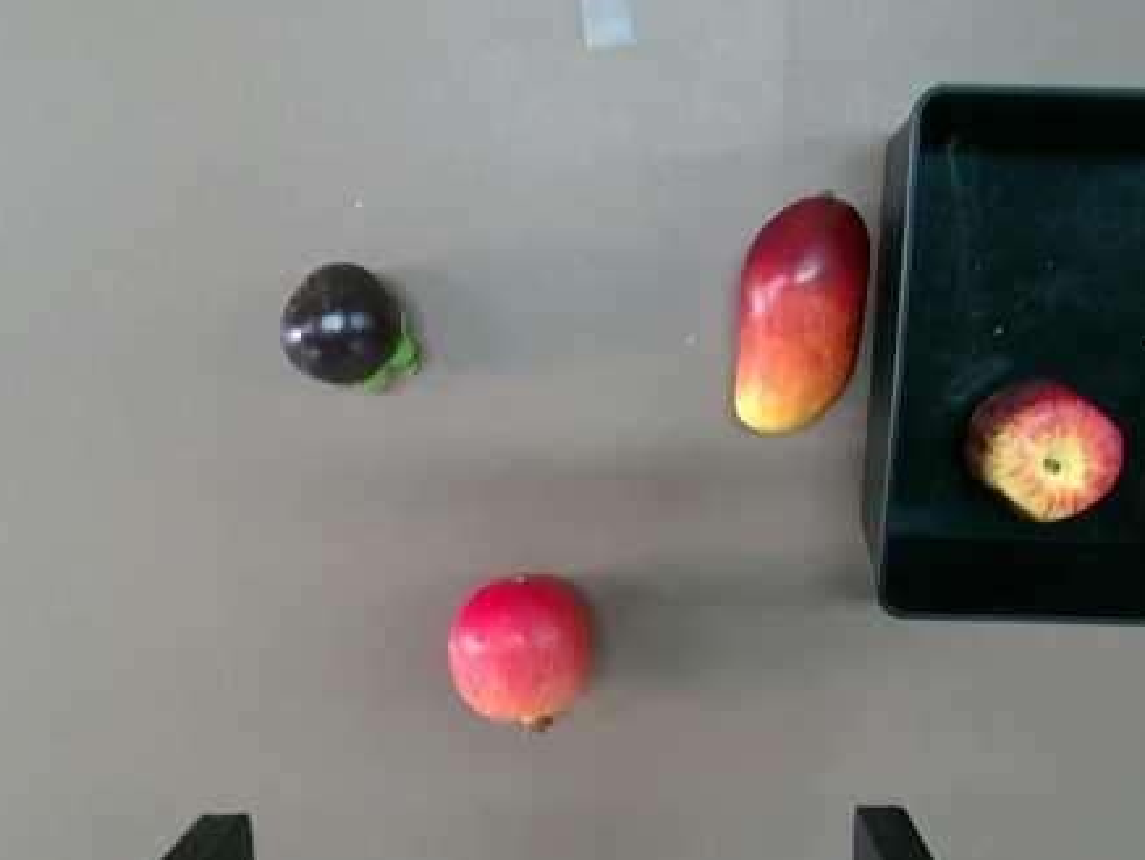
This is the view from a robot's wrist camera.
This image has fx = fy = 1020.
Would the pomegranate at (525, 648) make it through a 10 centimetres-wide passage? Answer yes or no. yes
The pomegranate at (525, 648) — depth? about 52 centimetres
